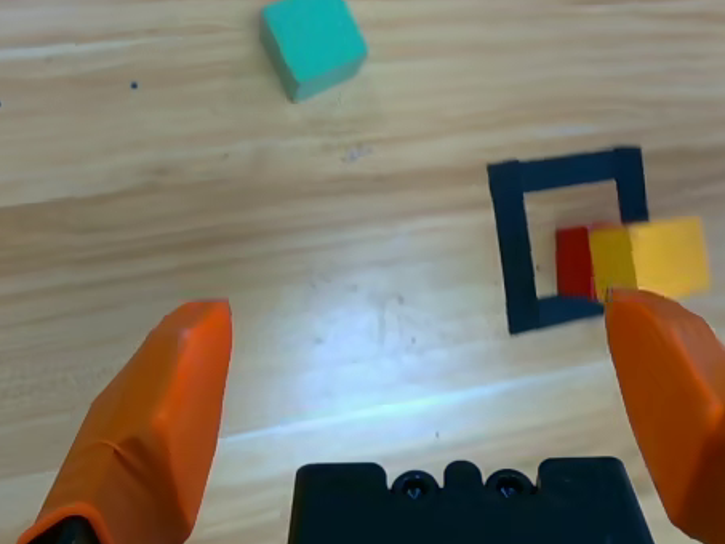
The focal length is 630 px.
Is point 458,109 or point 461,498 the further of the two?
point 458,109

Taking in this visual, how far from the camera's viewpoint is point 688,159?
39.3 cm

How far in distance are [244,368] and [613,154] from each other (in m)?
0.26

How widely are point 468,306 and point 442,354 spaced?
0.03m

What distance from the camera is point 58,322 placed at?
33.0cm

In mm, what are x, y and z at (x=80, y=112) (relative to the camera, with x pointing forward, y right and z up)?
(330, -146, 83)

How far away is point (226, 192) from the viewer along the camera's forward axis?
0.34m

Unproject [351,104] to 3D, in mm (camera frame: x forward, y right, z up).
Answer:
(354, -6, 94)

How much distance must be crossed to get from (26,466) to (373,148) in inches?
9.90

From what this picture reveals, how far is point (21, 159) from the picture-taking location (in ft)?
1.07

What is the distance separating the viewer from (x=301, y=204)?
35.1 centimetres

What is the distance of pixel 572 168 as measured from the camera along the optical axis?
379mm

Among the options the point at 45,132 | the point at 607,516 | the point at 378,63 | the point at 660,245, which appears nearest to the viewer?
the point at 607,516

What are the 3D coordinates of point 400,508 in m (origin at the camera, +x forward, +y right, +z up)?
(0.075, 0.005, -0.028)

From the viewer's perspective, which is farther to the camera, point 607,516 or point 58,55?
point 58,55

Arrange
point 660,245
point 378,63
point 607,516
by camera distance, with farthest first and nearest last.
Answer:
1. point 378,63
2. point 660,245
3. point 607,516

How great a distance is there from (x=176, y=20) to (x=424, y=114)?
14.3cm

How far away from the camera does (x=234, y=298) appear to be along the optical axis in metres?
0.35

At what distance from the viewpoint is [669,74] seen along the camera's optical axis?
388 millimetres

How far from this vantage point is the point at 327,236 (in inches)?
13.94

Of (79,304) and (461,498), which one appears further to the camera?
(79,304)

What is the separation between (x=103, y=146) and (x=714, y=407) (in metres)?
0.32

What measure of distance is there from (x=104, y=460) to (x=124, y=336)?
0.26 m
